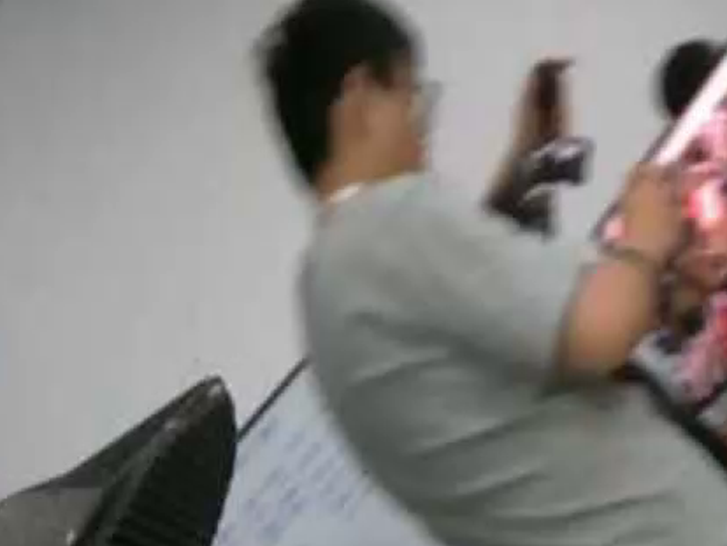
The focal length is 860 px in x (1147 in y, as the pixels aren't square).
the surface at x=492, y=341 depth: 959 mm
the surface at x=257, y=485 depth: 2632 mm
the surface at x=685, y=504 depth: 949 mm
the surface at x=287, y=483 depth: 2632 mm
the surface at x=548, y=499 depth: 949 mm
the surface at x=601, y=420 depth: 968 mm
